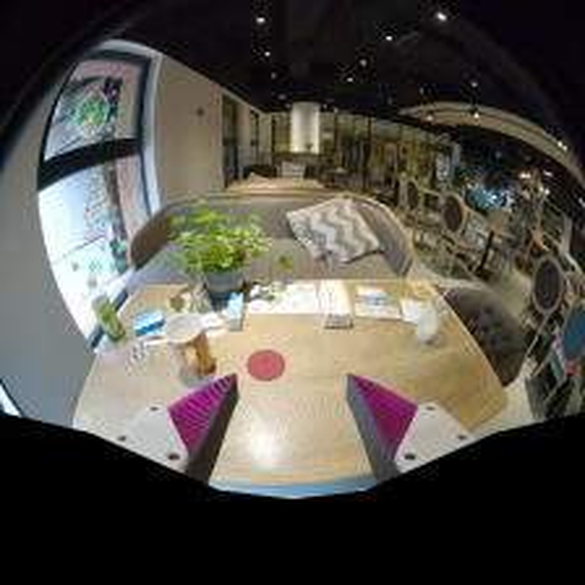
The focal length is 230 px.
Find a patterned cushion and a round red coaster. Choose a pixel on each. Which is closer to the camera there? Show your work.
Patterned cushion: pixel (332, 228), depth ≈ 138.4 cm
Round red coaster: pixel (267, 364), depth ≈ 50.6 cm
Compare the depths: 50.6 < 138.4
Answer: round red coaster
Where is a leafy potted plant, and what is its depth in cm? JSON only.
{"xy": [218, 249], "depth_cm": 59.3}
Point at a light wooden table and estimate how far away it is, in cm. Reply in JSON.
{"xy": [314, 393], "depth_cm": 44.6}
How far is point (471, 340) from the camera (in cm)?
54.3
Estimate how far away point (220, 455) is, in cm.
31.6
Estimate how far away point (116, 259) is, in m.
1.237
